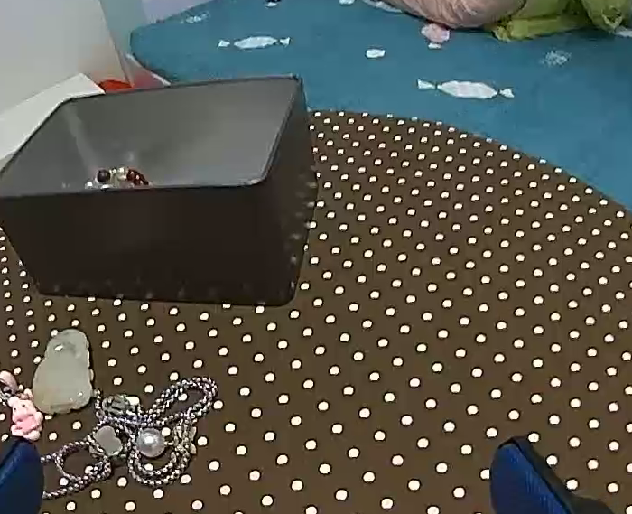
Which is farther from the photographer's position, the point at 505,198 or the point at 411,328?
the point at 505,198

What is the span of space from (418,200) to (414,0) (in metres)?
1.078

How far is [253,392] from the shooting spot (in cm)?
22.1

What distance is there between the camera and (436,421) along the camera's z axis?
0.664 ft

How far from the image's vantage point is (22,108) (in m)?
1.260

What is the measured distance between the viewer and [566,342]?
0.219m

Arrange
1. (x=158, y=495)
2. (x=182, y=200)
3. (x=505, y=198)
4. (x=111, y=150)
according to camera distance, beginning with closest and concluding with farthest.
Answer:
(x=158, y=495) < (x=182, y=200) < (x=505, y=198) < (x=111, y=150)

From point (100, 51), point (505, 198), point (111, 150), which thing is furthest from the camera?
point (100, 51)

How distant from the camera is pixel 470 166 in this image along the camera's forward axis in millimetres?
315

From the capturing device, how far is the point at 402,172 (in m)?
0.318

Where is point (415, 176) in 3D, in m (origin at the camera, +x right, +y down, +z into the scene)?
(0.057, -0.046, 0.314)

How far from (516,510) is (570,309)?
0.159m

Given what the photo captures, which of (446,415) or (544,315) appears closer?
(446,415)

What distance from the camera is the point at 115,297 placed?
0.884ft

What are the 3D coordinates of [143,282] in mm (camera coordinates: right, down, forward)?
(-82, 12, 256)

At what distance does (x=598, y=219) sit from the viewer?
10.68 inches

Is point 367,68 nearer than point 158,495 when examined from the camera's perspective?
No

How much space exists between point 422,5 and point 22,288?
1162 millimetres

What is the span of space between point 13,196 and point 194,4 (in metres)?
1.418

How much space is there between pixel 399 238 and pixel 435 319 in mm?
55

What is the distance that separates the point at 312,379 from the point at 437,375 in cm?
5.1

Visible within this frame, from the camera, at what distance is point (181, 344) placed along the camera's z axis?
0.243m

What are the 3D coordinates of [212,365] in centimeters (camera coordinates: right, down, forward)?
(-4.4, 4.6, 23.4)
